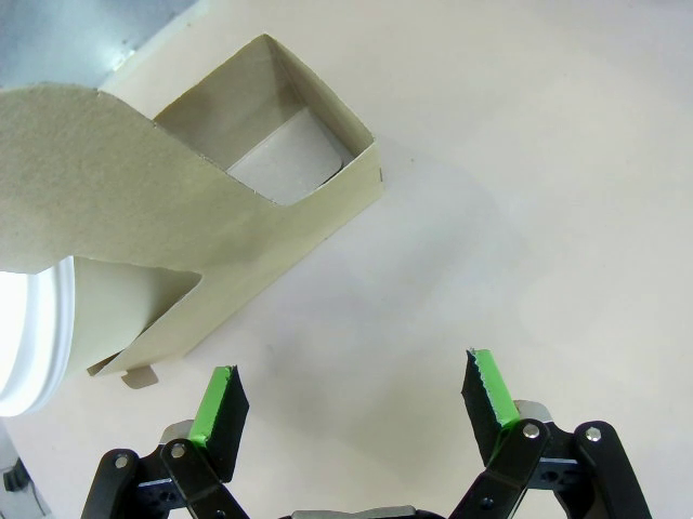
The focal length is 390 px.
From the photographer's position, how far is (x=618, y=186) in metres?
0.224

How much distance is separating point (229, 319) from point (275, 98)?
145 mm

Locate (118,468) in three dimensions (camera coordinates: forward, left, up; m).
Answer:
(0.081, 0.060, -0.054)

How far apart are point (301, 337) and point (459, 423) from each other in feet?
0.374

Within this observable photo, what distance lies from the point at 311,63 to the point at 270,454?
10.94 inches

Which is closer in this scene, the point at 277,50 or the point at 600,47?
the point at 277,50

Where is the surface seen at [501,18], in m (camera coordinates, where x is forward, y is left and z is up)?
(0.245, -0.121, 0.191)

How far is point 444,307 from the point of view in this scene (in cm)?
23.4

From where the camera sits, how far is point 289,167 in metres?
0.255

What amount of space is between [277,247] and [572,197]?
0.191m

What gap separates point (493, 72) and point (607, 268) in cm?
15.7

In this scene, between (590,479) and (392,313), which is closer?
(590,479)

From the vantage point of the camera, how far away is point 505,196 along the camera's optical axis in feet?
0.770

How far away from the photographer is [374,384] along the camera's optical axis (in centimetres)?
23.5

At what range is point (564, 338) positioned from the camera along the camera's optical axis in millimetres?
221

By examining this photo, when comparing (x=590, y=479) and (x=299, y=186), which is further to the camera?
(x=299, y=186)

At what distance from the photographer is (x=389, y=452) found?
0.230 m

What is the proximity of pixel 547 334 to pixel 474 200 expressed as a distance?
9.7 cm

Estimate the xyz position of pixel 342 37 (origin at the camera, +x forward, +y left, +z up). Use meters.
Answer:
(0.260, 0.003, 0.171)

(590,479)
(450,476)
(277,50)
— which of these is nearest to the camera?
(590,479)

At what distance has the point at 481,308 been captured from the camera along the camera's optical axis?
23.1 cm

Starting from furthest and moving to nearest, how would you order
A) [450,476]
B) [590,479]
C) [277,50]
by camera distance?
[450,476] → [277,50] → [590,479]

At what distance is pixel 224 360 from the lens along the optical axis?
24.9 cm
